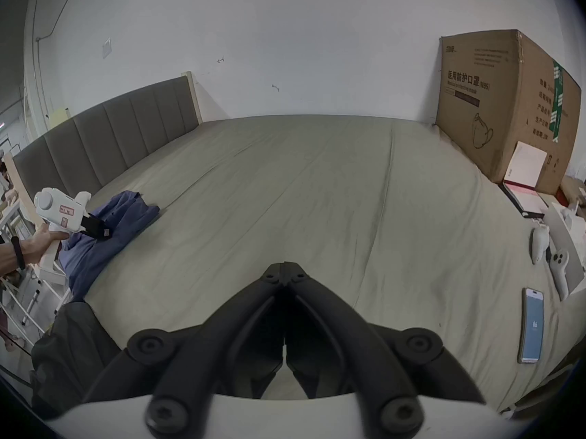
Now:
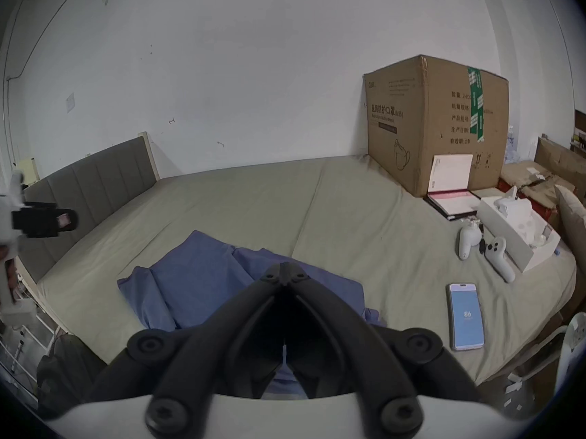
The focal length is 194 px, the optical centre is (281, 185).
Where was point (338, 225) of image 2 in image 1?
[427, 197]
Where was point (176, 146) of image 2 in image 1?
[224, 88]
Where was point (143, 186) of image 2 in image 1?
[184, 128]
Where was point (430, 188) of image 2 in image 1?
[506, 176]
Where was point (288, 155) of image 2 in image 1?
[351, 108]
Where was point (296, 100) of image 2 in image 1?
[367, 50]
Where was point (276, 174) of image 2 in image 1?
[341, 126]
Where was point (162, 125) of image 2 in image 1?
[209, 64]
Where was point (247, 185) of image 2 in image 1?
[309, 134]
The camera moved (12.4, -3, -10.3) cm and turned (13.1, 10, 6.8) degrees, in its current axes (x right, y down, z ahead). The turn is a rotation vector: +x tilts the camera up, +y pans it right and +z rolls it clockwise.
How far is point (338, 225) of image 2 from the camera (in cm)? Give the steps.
In image 1: (427, 197)
Lens distortion: too large to triangulate
Estimated depth ≈ 52.7 cm
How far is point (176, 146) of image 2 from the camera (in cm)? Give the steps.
In image 1: (224, 88)
Lens distortion: too large to triangulate
Estimated depth ≈ 122.4 cm
